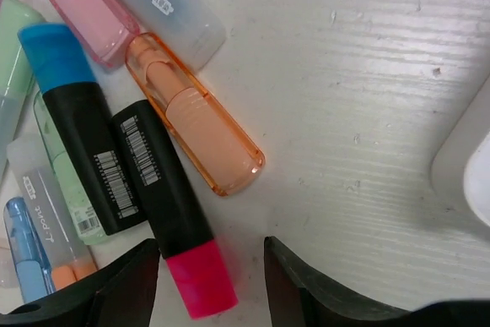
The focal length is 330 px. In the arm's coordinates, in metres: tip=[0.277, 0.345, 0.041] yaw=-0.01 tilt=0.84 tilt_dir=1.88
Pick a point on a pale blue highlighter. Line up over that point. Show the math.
Pale blue highlighter: at (32, 266)
Spot straight below the gripper: (214, 243)
Offset right in the picture ≈ -0.110 m
Offset up in the picture ≈ -0.018 m
Picture right, in the arm's axes = (cos(yaw), sin(yaw)) = (cos(-0.01), sin(-0.01)) = (1.000, -0.010)
Picture up, in the arm's axes = (-sin(yaw), cos(yaw)) = (0.010, 1.000)
Move = offset right * picture right + offset up * picture up = -0.110 * (1.000, -0.010) + (-0.018) * (0.010, 1.000) = (-0.110, -0.017) m
New position = tip + move = (0.277, 0.345) + (-0.110, -0.017) = (0.167, 0.328) m
Distance to move = sqrt((-0.110)^2 + (-0.017)^2) = 0.111 m
Lined up already (within 0.02 m)? 0.111 >= 0.02, so no
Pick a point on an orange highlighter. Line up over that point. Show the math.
Orange highlighter: at (218, 146)
Spot straight below the gripper: (214, 243)
Offset right in the picture ≈ 0.005 m
Offset up in the picture ≈ 0.043 m
Picture right, in the arm's axes = (cos(yaw), sin(yaw)) = (cos(-0.01), sin(-0.01)) = (1.000, -0.010)
Picture up, in the arm's axes = (-sin(yaw), cos(yaw)) = (0.010, 1.000)
Move = offset right * picture right + offset up * picture up = 0.005 * (1.000, -0.010) + 0.043 * (0.010, 1.000) = (0.005, 0.043) m
New position = tip + move = (0.277, 0.345) + (0.005, 0.043) = (0.282, 0.388) m
Distance to move = sqrt(0.005^2 + 0.043^2) = 0.043 m
Lined up already (within 0.02 m)? 0.043 >= 0.02, so no
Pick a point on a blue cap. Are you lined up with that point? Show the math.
Blue cap: at (55, 53)
Spot straight below the gripper: (214, 243)
Offset right in the picture ≈ -0.074 m
Offset up in the picture ≈ 0.090 m
Picture right, in the arm's axes = (cos(yaw), sin(yaw)) = (cos(-0.01), sin(-0.01)) = (1.000, -0.010)
Picture up, in the arm's axes = (-sin(yaw), cos(yaw)) = (0.010, 1.000)
Move = offset right * picture right + offset up * picture up = -0.074 * (1.000, -0.010) + 0.090 * (0.010, 1.000) = (-0.073, 0.091) m
New position = tip + move = (0.277, 0.345) + (-0.073, 0.091) = (0.204, 0.436) m
Distance to move = sqrt((-0.073)^2 + 0.091^2) = 0.117 m
Lined up (within 0.02 m)? 0.117 >= 0.02, so no
